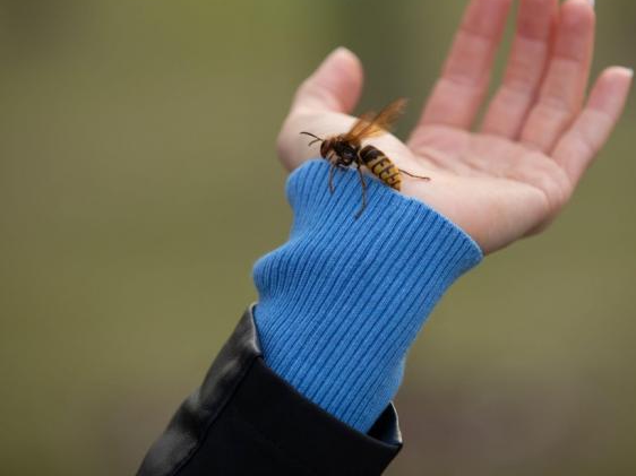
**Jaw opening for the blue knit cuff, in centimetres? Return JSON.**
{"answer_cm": 9.0}

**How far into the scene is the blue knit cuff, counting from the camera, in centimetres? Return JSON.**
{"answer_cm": 49.8}

